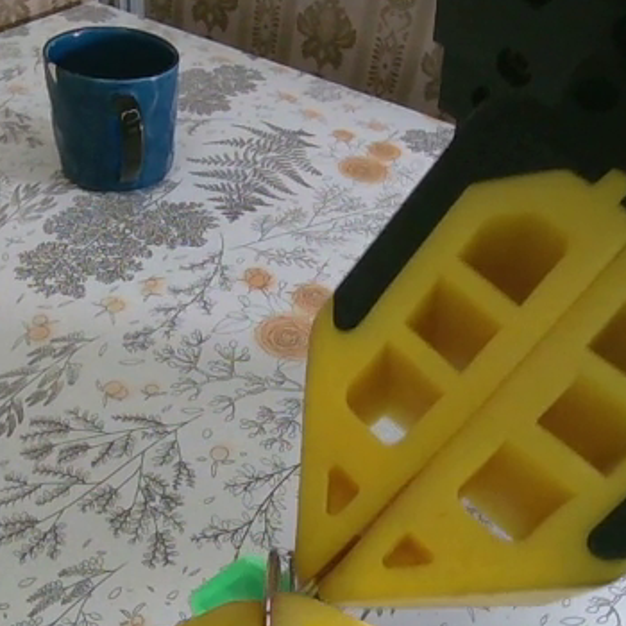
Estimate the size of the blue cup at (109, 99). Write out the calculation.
Physical size ≈ 11.5 cm
Endpoints: (109, 27), (109, 190)
Size in pixels = 190 - 27 = 163 px
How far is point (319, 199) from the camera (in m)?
0.520
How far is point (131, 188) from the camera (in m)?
0.496
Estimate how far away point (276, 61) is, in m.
0.757
